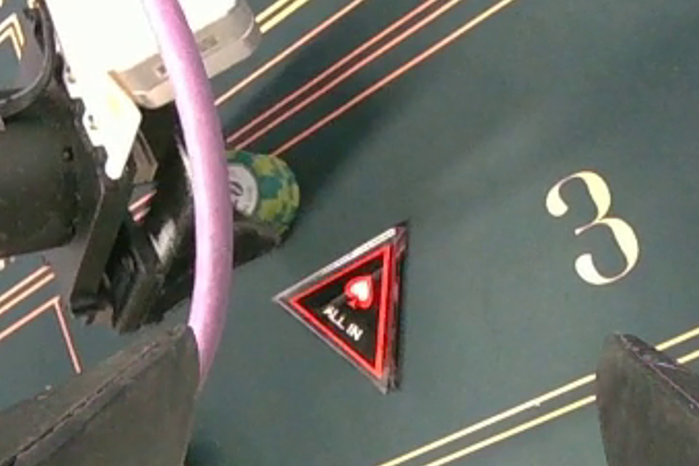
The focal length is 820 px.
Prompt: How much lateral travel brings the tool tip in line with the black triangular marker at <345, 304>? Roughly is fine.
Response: 1 inch left

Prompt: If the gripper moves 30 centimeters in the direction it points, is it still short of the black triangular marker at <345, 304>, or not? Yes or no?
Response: No

